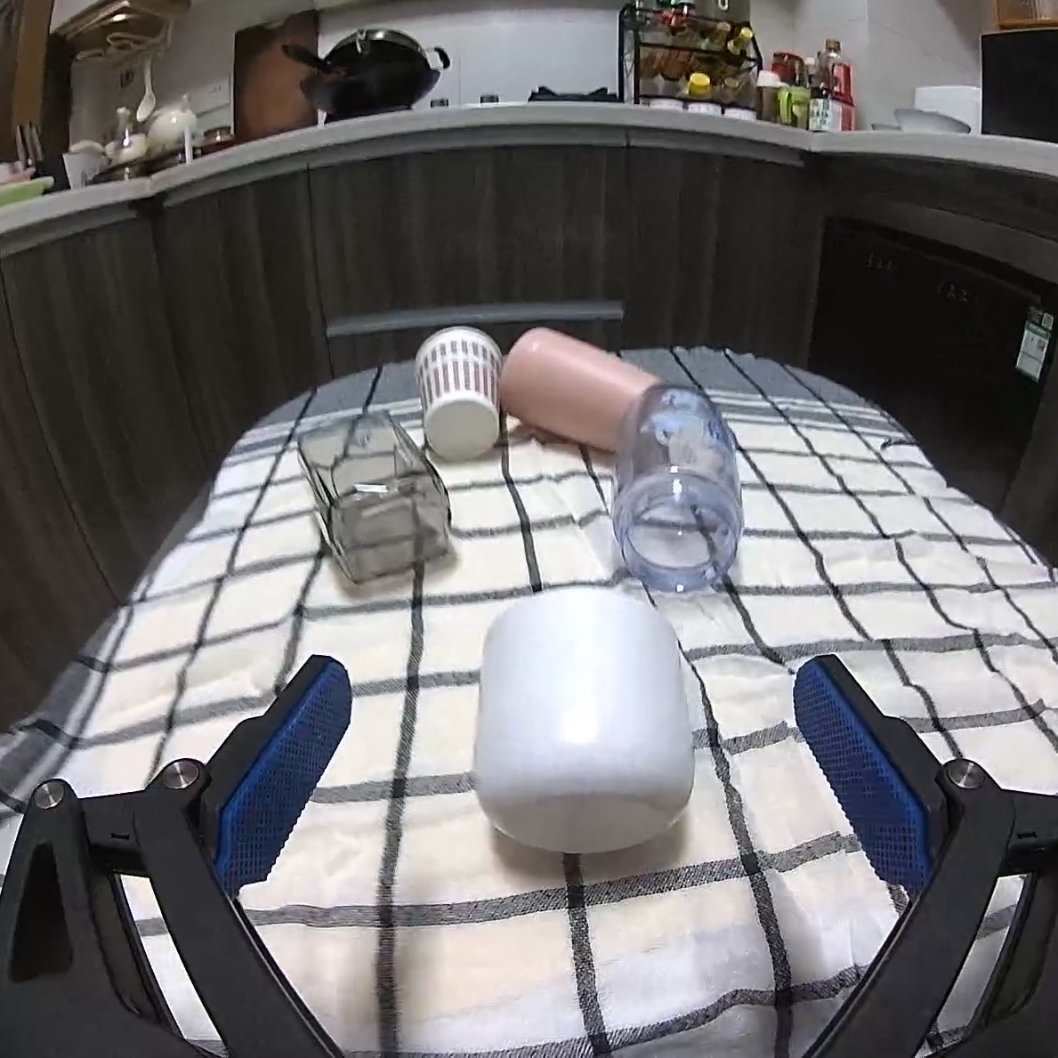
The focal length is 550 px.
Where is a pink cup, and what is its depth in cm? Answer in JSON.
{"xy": [561, 384], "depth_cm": 37.2}
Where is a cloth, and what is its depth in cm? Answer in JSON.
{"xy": [423, 931], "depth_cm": 12.7}
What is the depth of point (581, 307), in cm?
101.2
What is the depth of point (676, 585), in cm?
26.5
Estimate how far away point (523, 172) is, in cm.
85.6
